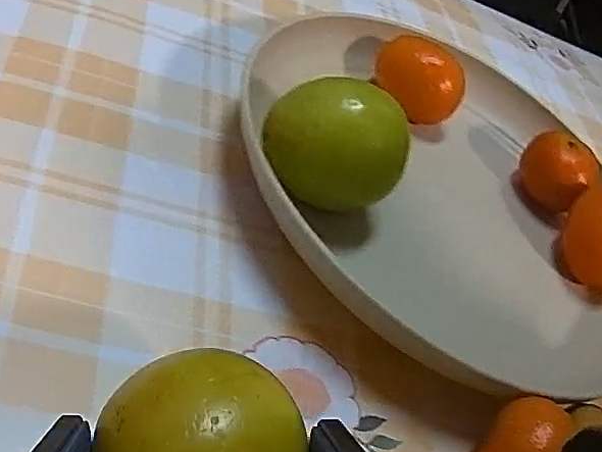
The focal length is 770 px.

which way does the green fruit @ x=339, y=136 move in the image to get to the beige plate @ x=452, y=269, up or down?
down
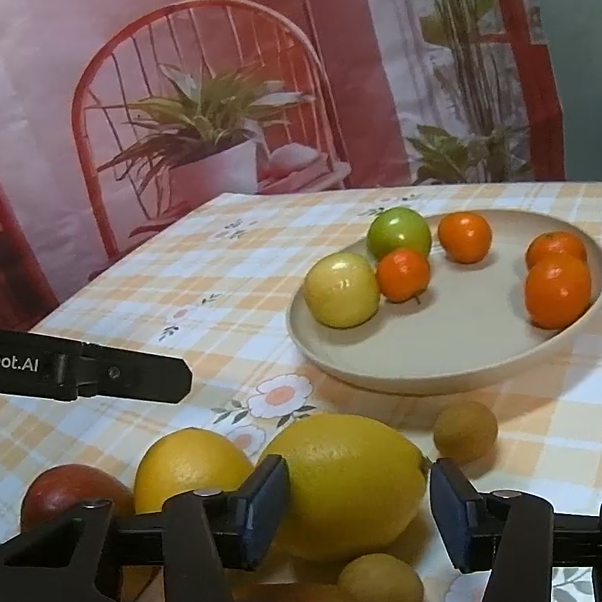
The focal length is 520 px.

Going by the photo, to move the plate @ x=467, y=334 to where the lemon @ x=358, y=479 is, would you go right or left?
left
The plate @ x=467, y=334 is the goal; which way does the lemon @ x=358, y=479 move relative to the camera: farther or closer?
farther
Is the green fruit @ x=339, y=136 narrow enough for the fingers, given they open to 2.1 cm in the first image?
No.
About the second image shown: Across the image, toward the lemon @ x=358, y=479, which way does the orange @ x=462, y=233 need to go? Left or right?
left
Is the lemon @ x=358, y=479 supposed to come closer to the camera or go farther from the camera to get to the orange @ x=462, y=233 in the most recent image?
farther
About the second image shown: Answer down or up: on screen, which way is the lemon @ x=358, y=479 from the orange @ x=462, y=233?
down
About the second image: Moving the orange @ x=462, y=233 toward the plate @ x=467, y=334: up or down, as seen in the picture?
down
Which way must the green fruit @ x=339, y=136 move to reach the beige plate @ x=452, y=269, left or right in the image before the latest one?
right
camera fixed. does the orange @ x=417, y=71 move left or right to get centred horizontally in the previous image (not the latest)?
left
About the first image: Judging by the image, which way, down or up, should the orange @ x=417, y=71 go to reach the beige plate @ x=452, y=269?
down
